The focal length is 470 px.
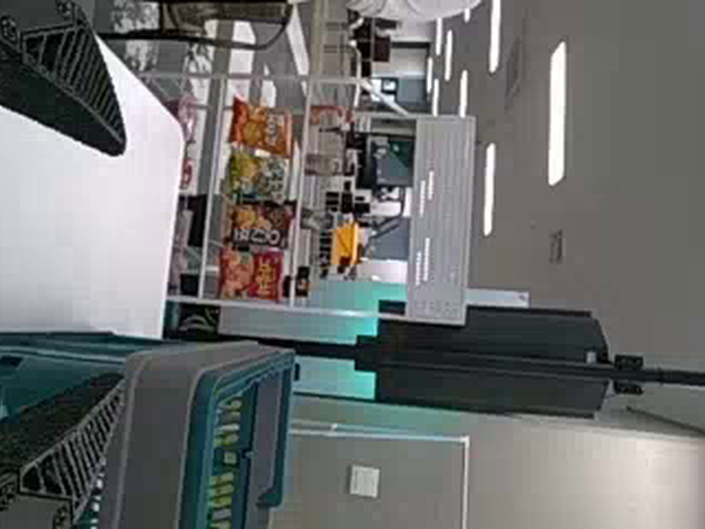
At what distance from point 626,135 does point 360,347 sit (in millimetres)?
2746

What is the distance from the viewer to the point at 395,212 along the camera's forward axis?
502.3cm

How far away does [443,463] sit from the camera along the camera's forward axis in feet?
6.710

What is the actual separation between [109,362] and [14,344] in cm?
19.5

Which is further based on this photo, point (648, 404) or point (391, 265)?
point (391, 265)

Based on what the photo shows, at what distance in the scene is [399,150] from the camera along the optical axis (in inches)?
198.27

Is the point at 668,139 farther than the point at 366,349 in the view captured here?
Yes

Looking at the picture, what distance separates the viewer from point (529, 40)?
5250 millimetres

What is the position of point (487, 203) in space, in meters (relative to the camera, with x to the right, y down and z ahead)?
(1.594, -0.721, 5.601)

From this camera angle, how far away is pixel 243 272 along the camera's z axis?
1.406 meters

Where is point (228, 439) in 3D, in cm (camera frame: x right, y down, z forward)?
(-12.9, 18.0, 47.8)

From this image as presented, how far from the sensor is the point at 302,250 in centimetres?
136.3

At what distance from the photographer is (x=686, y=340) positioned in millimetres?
2332

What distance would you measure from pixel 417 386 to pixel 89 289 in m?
1.130

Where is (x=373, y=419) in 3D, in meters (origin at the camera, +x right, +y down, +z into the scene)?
(0.088, 0.687, 2.086)

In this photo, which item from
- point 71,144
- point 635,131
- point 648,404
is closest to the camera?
point 71,144

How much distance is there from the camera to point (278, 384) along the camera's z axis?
473 millimetres

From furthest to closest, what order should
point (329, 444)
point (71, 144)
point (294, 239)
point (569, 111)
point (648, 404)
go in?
point (569, 111) → point (648, 404) → point (329, 444) → point (294, 239) → point (71, 144)

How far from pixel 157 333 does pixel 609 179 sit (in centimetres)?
340.4

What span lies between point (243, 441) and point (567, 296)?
359.9 centimetres

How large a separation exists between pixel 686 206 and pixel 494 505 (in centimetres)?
180.2

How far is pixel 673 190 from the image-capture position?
2616 millimetres

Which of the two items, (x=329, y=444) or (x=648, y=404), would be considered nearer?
(x=329, y=444)
